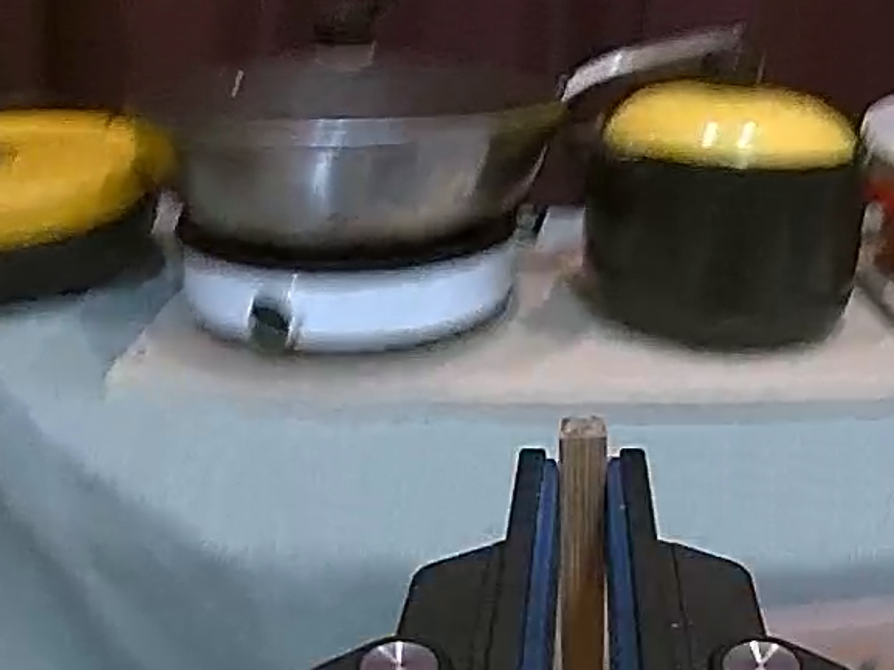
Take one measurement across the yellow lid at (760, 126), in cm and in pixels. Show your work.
Actual size: about 18.2 cm
Endpoints: (610, 117), (855, 133)
Size in the image = sqrt((855 - 610)^2 + (133 - 117)^2) = 246 px
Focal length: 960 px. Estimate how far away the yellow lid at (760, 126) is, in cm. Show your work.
Depth = focal length * actual size / size in the image = 960 * 18.2 / 246 = 71.0 cm
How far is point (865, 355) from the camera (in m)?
0.692
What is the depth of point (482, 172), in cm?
63.5
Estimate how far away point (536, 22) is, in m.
1.033
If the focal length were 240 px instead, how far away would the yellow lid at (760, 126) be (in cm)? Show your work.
Depth = focal length * actual size / size in the image = 240 * 18.2 / 246 = 17.8 cm
